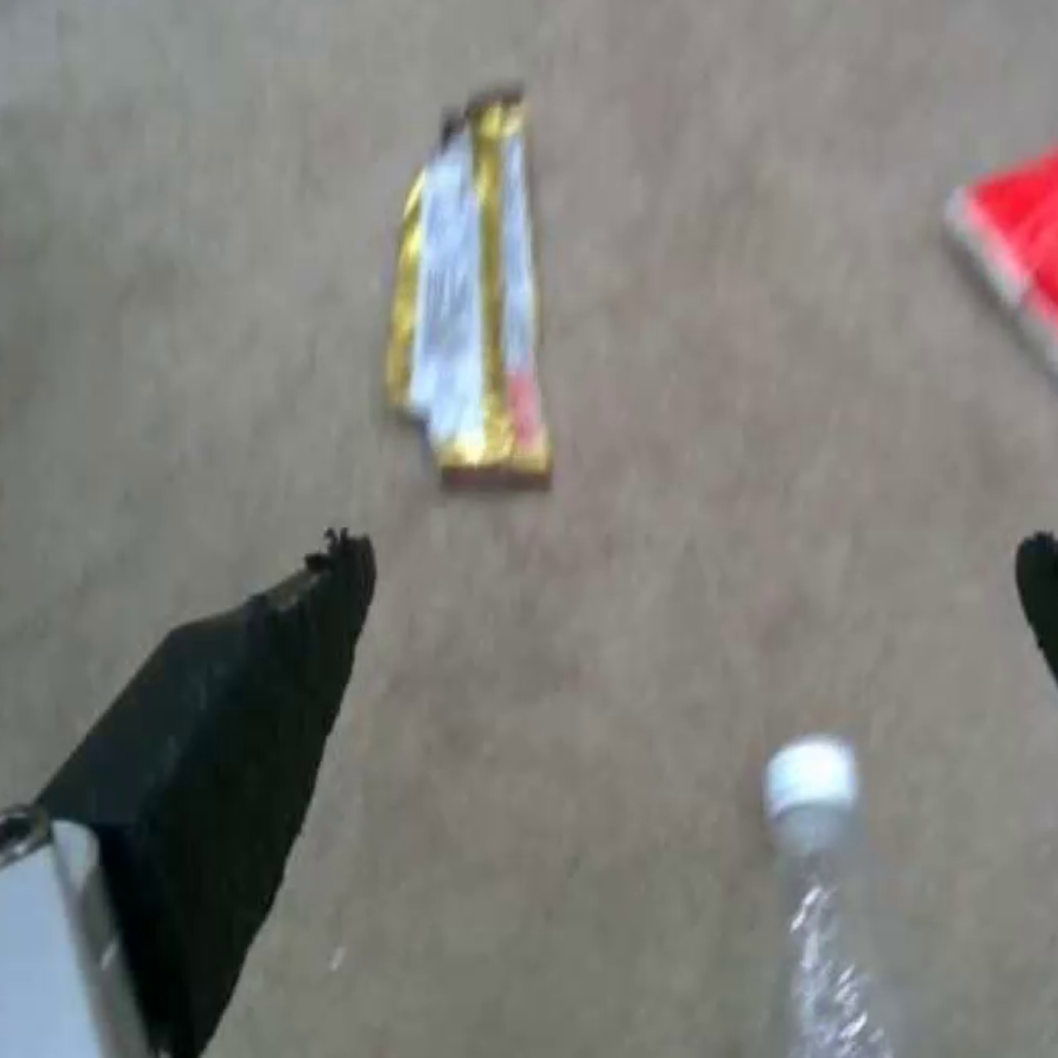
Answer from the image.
Question: Width across the gold wrapper, please.
Answer: 71 millimeters

Question: What's the end-to-end length of the gold wrapper?
Answer: 181 millimeters

Question: which is nearer, the gold wrapper or the bottle
Answer: The bottle

